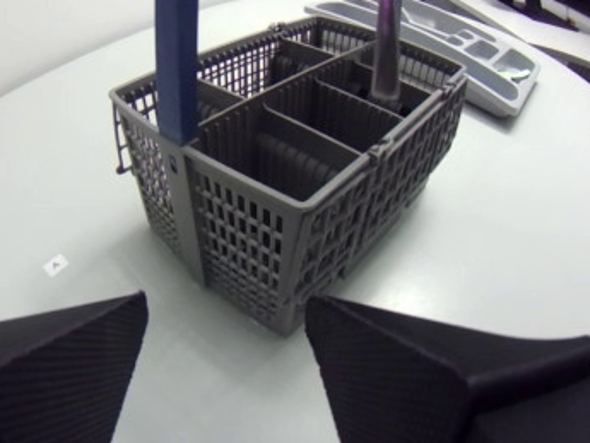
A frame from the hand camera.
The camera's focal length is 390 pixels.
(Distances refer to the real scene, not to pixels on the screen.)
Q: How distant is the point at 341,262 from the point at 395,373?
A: 0.155 m
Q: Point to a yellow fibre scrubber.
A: I can't answer that: there isn't a yellow fibre scrubber in the photo.
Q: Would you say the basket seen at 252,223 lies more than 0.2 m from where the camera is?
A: no
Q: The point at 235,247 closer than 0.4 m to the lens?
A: yes
